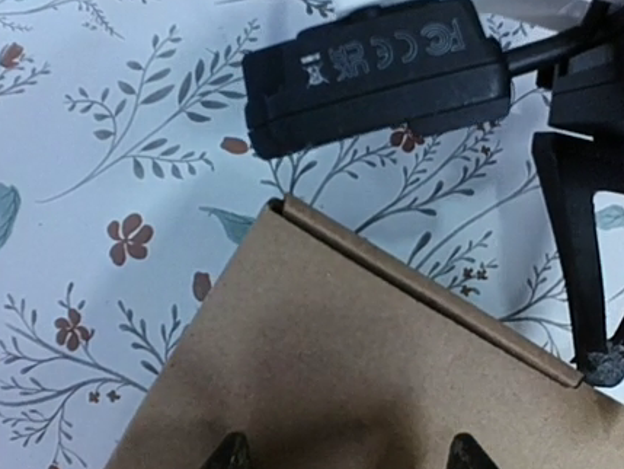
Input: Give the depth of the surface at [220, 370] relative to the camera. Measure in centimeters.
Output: ~10.3cm
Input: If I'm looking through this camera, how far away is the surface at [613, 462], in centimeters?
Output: ~10.6cm
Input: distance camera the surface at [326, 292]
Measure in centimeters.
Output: ~10.9cm
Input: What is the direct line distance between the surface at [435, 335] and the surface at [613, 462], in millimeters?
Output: ~64mm
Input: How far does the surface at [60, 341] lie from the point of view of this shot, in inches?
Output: ~5.8in
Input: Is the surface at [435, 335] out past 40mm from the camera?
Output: Yes
